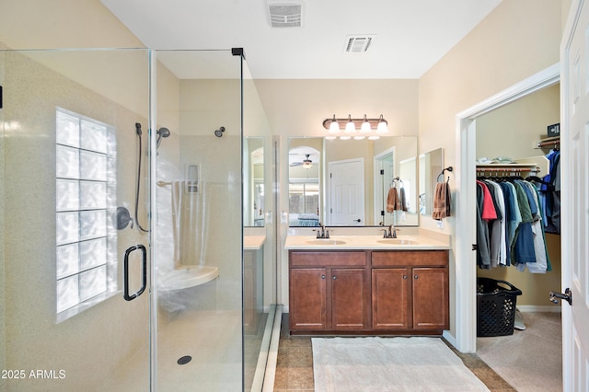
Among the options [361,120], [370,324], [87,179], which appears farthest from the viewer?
[361,120]

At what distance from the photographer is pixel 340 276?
8.44ft

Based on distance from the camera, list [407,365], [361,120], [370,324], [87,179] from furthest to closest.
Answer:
1. [361,120]
2. [370,324]
3. [407,365]
4. [87,179]

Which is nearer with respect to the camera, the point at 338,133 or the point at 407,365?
the point at 407,365

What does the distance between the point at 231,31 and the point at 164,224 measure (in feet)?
5.17

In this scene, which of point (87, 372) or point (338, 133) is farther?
point (338, 133)

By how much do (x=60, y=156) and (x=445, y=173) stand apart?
284 cm

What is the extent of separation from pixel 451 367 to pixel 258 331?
4.95ft

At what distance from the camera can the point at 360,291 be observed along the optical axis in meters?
2.57

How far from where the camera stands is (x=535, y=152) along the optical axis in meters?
3.12

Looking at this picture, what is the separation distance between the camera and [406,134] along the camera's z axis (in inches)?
124

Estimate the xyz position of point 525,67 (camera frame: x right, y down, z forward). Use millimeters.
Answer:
(1400, -776, 1685)

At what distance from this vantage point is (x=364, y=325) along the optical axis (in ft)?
8.38

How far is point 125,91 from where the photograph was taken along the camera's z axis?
1.71 metres

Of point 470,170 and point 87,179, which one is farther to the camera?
point 470,170

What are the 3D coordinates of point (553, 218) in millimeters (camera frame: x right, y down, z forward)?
(2341, 204, 2518)

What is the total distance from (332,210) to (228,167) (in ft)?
5.67

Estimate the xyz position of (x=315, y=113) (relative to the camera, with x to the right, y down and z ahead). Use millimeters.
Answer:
(233, -927, 3135)

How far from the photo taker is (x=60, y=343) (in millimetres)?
1465

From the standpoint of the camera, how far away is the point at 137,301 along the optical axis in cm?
167

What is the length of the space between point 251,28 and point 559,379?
3405 mm

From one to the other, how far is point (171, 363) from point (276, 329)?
1.10 metres

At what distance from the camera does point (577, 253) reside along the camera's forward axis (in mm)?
1054
